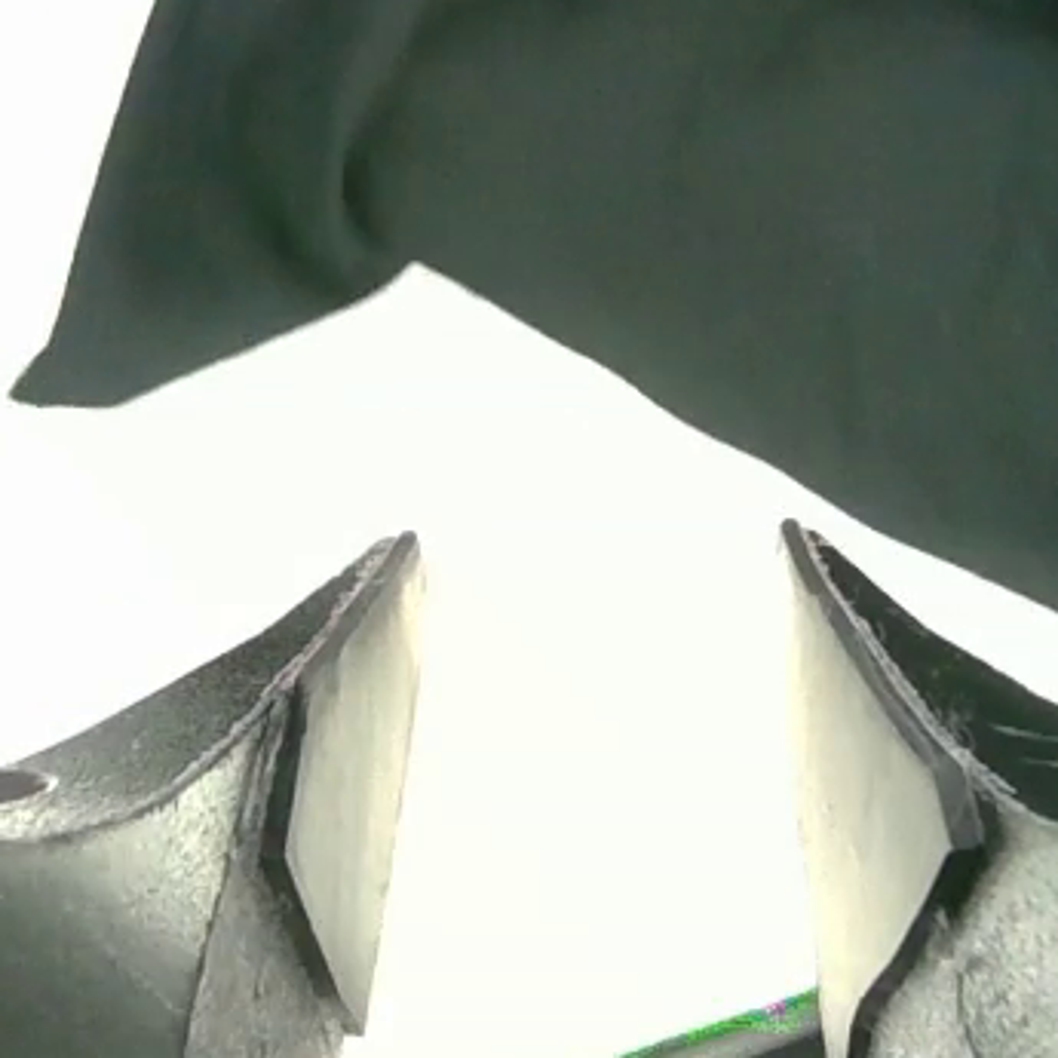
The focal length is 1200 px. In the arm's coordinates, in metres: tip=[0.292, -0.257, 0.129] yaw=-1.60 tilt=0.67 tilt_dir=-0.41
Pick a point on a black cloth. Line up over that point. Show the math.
Black cloth: at (1013, 87)
Going straight down, the gripper lands at: (444, 360)
Offset right in the image ≈ 0.133 m
Offset up in the image ≈ 0.057 m
Image right, in the arm's axes = (cos(yaw), sin(yaw)) = (cos(-1.60), sin(-1.60)) = (-0.029, -1.000)
Image up, in the arm's axes = (-sin(yaw), cos(yaw)) = (1.000, -0.029)
Move = offset right × image right + offset up × image up = 0.133 × (-0.029, -1.000) + 0.057 × (1.000, -0.029) = (0.053, -0.135) m
Target = tip + move = (0.292, -0.257) + (0.053, -0.135) = (0.345, -0.392) m
Length of the move = √(0.053² + (-0.135)²) = 0.145 m
Lined up already (within 0.02 m)? 0.145 ≥ 0.02, so no
